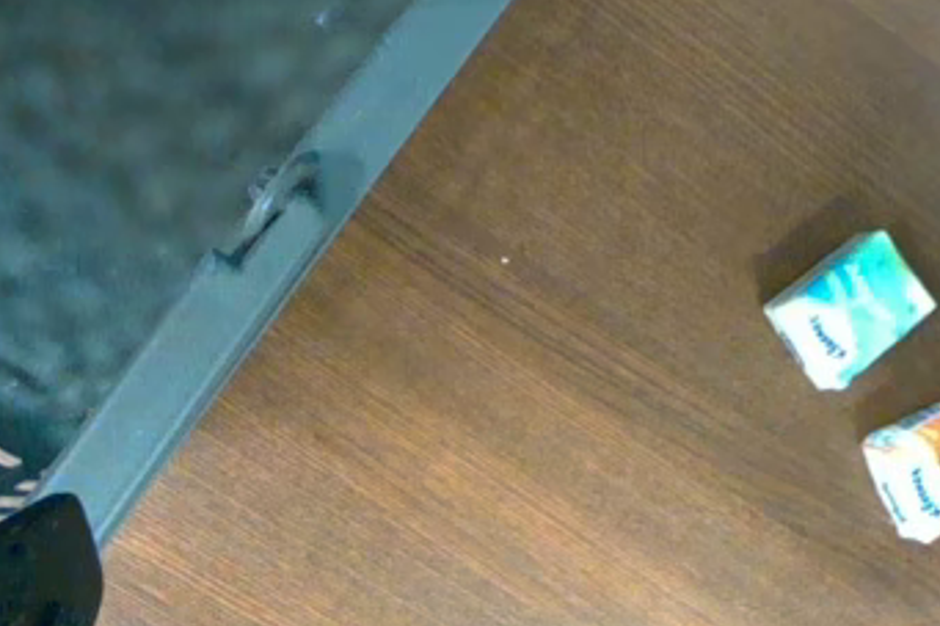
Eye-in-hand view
What's the green packet at [858, 301]'s width in inches? No need to be exact. Reply in plain English.

I'd estimate 3 in.

